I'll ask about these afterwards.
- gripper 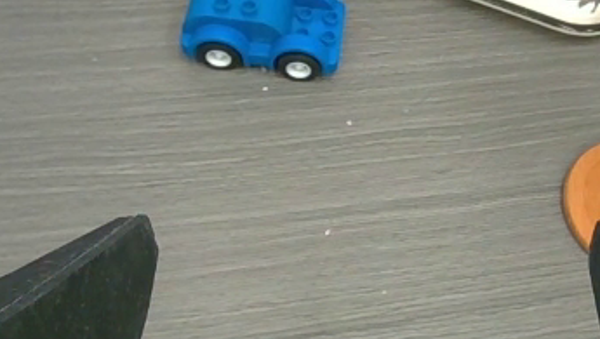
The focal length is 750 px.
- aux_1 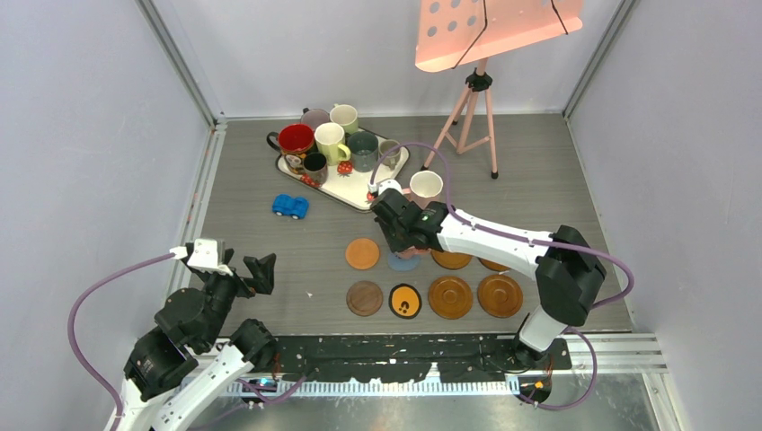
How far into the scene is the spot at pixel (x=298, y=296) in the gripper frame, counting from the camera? It's about 399 millimetres away.
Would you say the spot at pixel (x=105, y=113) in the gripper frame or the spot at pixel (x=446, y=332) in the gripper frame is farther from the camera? I think the spot at pixel (x=105, y=113) in the gripper frame.
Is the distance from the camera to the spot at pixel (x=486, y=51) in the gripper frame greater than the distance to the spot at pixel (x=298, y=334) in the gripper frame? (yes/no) yes
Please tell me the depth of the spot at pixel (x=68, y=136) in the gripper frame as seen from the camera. Maybe 443 millimetres.
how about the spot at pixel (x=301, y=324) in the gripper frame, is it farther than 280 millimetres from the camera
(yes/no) yes
